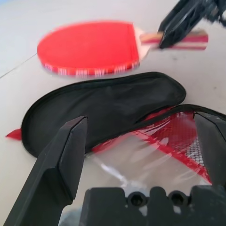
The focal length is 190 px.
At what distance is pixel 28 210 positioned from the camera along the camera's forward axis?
0.209ft

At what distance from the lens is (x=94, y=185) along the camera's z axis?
0.746 feet

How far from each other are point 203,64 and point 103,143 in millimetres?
280

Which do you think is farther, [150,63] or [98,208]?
[150,63]

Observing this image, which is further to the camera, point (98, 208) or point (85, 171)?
point (85, 171)

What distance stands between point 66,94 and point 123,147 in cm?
16.5

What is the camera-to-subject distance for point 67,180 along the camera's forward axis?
8.4 cm

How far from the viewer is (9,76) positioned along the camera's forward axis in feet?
1.389

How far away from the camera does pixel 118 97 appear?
33.7 centimetres

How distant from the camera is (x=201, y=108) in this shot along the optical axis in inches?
11.30

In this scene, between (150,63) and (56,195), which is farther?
(150,63)

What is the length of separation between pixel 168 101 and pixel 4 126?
0.903ft

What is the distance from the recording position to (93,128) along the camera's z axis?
0.290 metres

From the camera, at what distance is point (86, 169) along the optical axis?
24.4 centimetres

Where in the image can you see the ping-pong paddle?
(90, 46)

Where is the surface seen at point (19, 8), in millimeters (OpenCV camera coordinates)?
(-370, -415, 764)

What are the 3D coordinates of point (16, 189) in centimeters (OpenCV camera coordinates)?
(-11.9, 9.5, 23.7)

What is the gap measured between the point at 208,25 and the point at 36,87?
488mm
